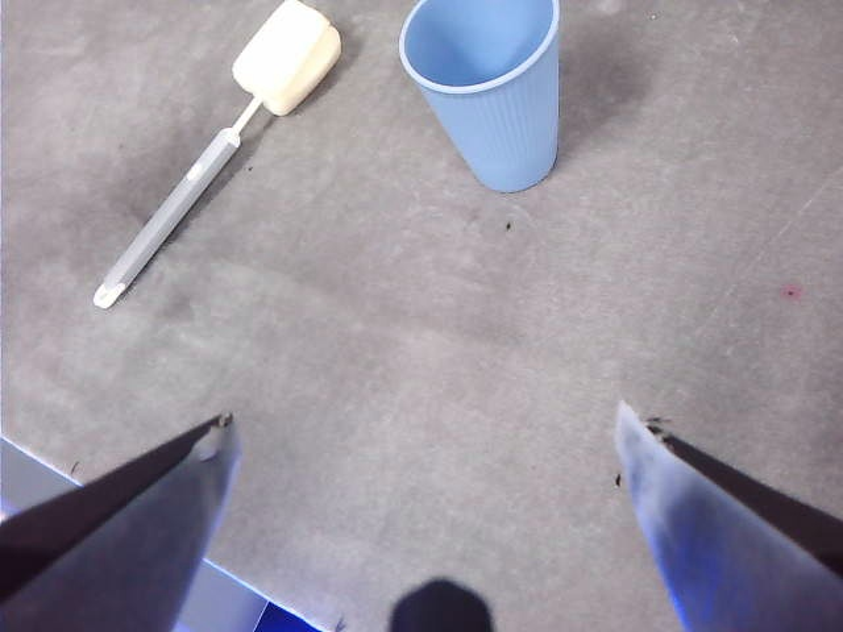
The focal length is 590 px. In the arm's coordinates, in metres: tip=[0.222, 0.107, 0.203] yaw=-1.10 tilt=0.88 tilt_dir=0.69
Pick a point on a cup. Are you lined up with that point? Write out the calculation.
Cup: at (485, 92)
Spot straight below the gripper: (527, 539)
Offset right in the image: about 0.005 m (measured parallel to the ground, though from here the point appears left of the landing spot)
Offset up in the image: about 0.189 m
Image right, in the arm's axes = (cos(yaw), sin(yaw)) = (cos(-1.10), sin(-1.10)) = (0.454, -0.891)
Image up, in the arm's axes = (-sin(yaw), cos(yaw)) = (0.891, 0.454)
Move = offset right * image right + offset up * image up = 0.005 * (0.454, -0.891) + 0.189 * (0.891, 0.454) = (0.171, 0.081) m
New position = tip + move = (0.222, 0.107) + (0.171, 0.081) = (0.393, 0.188) m
Distance to move = sqrt(0.171^2 + 0.081^2) = 0.189 m
Lined up (within 0.02 m)? 0.189 >= 0.02, so no
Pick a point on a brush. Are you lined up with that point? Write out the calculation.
Brush: at (217, 157)
Spot straight below the gripper: (527, 539)
Offset right in the image: about -0.218 m
Offset up in the image: about 0.282 m
Image right, in the arm's axes = (cos(yaw), sin(yaw)) = (cos(-1.10), sin(-1.10)) = (0.454, -0.891)
Image up, in the arm's axes = (-sin(yaw), cos(yaw)) = (0.891, 0.454)
Move = offset right * image right + offset up * image up = -0.218 * (0.454, -0.891) + 0.282 * (0.891, 0.454) = (0.152, 0.322) m
New position = tip + move = (0.222, 0.107) + (0.152, 0.322) = (0.374, 0.429) m
Distance to move = sqrt(0.152^2 + 0.322^2) = 0.356 m
Lined up (within 0.02 m)? 0.356 >= 0.02, so no
